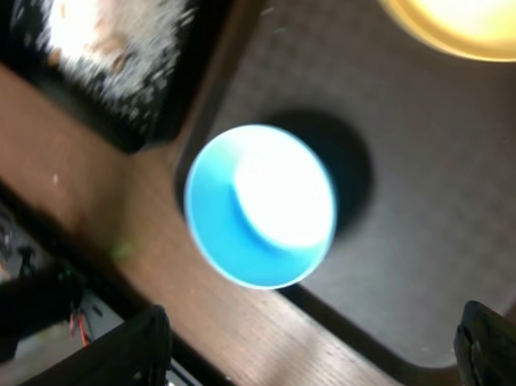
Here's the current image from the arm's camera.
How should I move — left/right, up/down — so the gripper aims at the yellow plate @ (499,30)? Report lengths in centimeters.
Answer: Slide 12.0 cm to the right and 7.3 cm up.
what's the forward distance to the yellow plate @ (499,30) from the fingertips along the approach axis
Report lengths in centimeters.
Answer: 18.5 cm along the approach axis.
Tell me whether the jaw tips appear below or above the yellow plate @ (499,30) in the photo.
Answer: In the photo, the jaw tips are below the yellow plate @ (499,30).
